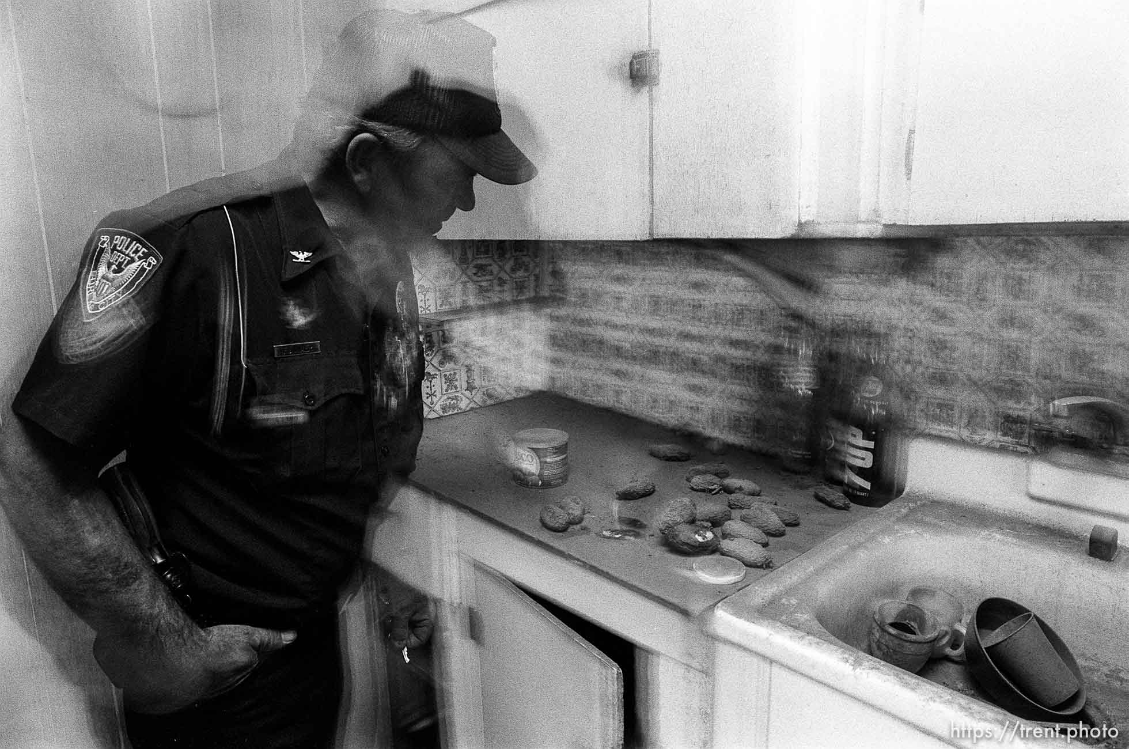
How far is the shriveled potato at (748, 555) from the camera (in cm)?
93.7
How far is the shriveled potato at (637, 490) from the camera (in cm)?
116.8
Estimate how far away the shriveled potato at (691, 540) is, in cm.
96.9
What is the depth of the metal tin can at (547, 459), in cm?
118.9
